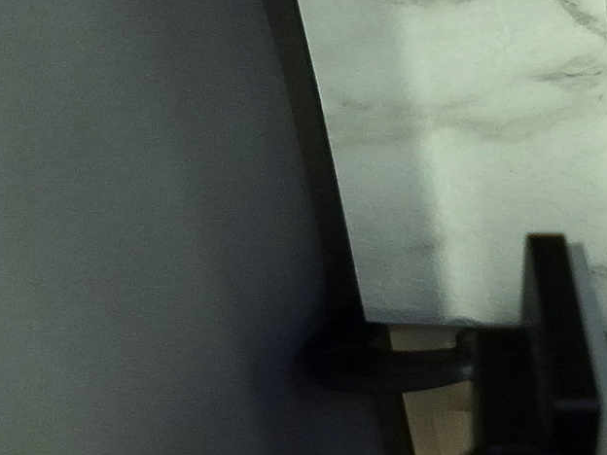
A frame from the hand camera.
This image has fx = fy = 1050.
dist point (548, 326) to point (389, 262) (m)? Approximately 0.458m.
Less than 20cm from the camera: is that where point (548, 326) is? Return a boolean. true
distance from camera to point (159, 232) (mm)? I'd estimate 486mm.
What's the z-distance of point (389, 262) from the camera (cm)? It's about 57.4cm away.
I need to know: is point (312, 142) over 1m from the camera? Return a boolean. false
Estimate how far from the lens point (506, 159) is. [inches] Maybe 20.2in.
